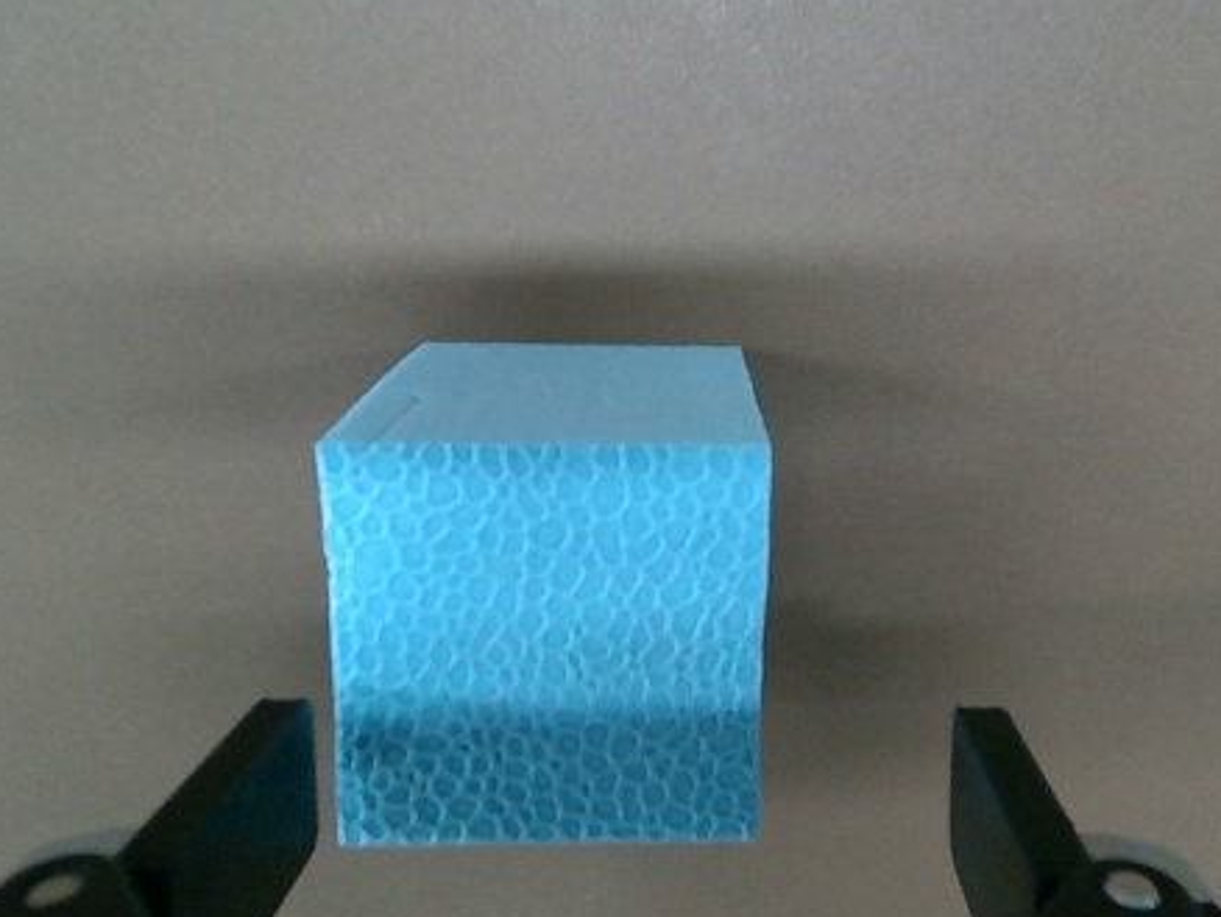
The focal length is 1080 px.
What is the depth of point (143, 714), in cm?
21.1
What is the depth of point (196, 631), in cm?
20.8
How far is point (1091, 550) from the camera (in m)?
0.212
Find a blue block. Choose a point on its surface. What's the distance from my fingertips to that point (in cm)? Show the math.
Where the fingertips would meet: at (637, 727), depth ≈ 16.4 cm
Blue block: at (550, 508), depth ≈ 14.0 cm
Ahead = object depth − fingertip depth = 14.0 − 16.4 = -2.4 cm
Right of the fingertips ≈ -1.0 cm
Down from the fingertips ≈ -3.8 cm
Distance = √(ahead² + right² + down²) = √((-2.4)² + (-1.0)² + (-3.8)²) = 4.6 cm
